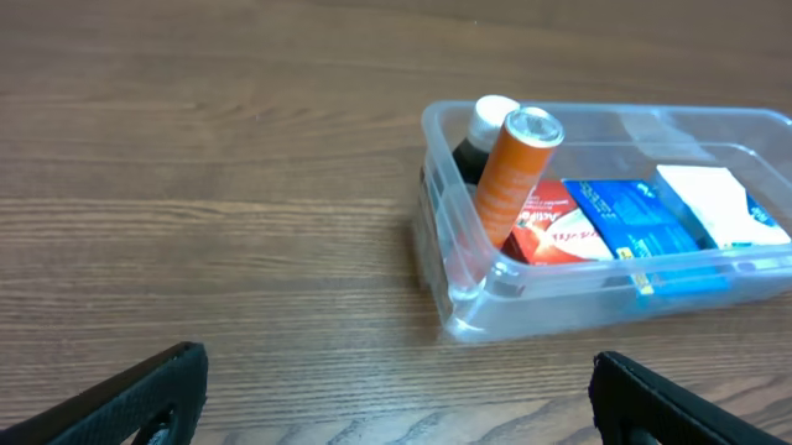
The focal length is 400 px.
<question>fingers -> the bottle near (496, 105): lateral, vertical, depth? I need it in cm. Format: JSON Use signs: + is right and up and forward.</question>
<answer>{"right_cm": 5.7, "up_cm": 3.2, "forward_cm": 16.5}</answer>
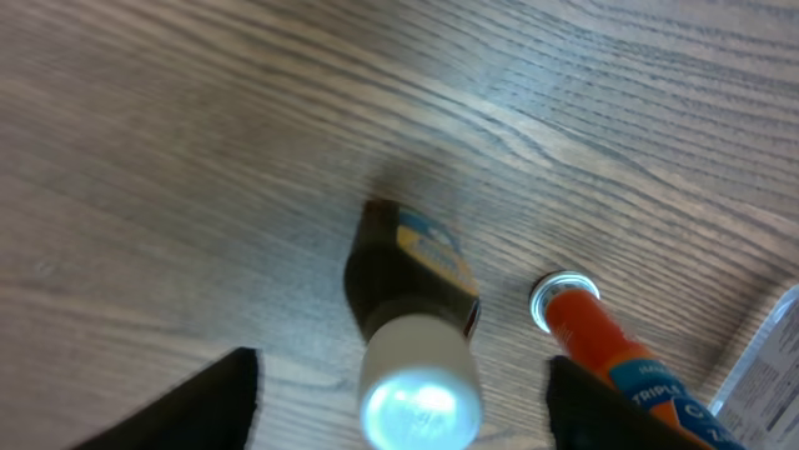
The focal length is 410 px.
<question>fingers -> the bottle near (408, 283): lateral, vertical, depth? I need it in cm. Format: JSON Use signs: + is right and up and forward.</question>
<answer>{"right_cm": 0.3, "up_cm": 0.4, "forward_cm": 3.0}</answer>
